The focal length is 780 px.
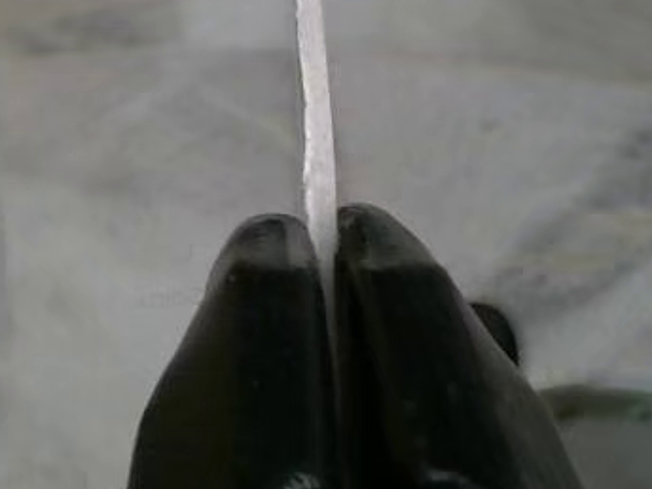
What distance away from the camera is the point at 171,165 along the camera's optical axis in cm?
67.7

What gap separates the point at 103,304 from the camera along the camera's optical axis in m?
0.67

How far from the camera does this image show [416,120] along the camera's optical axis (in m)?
0.67

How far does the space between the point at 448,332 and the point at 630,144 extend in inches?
25.35

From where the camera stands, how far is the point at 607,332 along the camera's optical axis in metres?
0.64

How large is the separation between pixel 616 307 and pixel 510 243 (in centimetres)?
9.5

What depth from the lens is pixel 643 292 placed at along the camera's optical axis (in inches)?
25.32

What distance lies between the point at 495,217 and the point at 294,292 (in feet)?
1.98

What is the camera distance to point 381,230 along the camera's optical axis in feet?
0.29

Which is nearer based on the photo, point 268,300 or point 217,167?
point 268,300

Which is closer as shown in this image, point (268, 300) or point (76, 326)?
point (268, 300)

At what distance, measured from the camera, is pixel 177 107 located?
68.4 centimetres

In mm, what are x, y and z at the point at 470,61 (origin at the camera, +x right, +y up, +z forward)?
(125, 160, 675)

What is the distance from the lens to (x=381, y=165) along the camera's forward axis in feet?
2.20

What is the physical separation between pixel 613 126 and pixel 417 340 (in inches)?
25.44

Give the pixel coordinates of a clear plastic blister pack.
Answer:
[63,91]

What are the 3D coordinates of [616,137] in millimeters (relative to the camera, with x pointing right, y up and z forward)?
(241, 90, 660)

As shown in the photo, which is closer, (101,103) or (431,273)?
(431,273)
